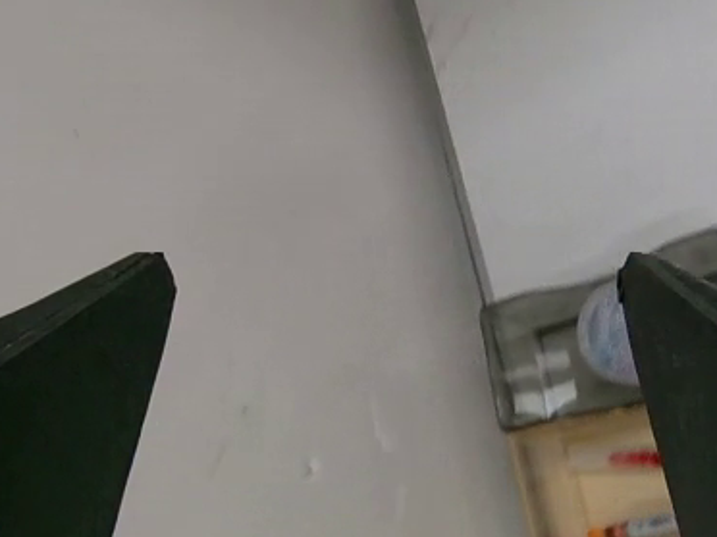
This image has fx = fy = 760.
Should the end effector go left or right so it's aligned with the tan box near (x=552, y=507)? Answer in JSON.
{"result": "right"}
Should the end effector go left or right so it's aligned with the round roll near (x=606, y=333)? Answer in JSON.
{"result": "right"}
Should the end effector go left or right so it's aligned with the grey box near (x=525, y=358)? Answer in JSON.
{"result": "right"}
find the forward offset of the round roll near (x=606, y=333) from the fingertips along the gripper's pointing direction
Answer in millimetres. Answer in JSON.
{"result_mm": 128}
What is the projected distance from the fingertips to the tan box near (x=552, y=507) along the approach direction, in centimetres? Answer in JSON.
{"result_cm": 6.2}
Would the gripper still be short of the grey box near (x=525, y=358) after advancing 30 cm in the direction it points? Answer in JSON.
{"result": false}
